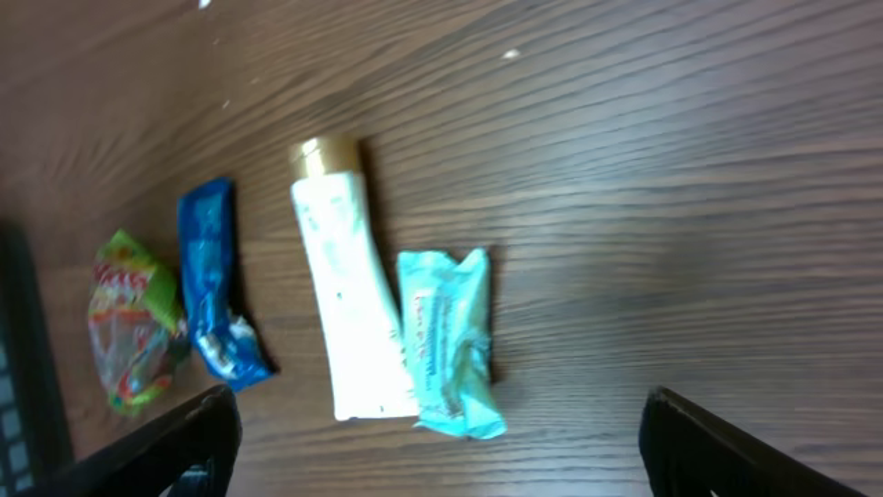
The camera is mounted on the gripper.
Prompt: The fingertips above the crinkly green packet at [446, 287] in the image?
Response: no

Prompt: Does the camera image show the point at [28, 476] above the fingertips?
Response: no

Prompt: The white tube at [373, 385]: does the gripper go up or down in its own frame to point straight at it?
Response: down

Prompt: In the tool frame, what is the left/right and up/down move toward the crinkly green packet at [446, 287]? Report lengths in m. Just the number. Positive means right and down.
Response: 0.005, 0.075

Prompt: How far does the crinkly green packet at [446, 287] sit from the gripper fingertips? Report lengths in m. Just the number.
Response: 0.198

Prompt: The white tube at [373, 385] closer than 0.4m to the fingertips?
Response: yes

